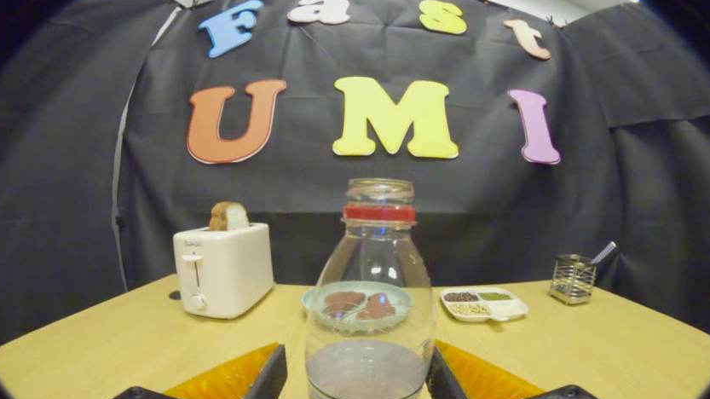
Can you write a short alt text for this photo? A clear bottle stands in front of a tabletop with a toaster and dishes of food, with colourful letters on a dark backdrop.
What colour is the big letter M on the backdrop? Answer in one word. Yellow
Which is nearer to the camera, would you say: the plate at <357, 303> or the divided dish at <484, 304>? the plate
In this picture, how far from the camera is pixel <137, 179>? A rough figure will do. 73 centimetres
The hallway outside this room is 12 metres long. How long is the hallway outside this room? The hallway is 12 metres long.
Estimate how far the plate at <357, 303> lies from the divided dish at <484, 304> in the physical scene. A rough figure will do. 43 centimetres
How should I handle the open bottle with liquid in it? Keep it upright to avoid spills.
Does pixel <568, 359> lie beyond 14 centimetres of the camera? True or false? true
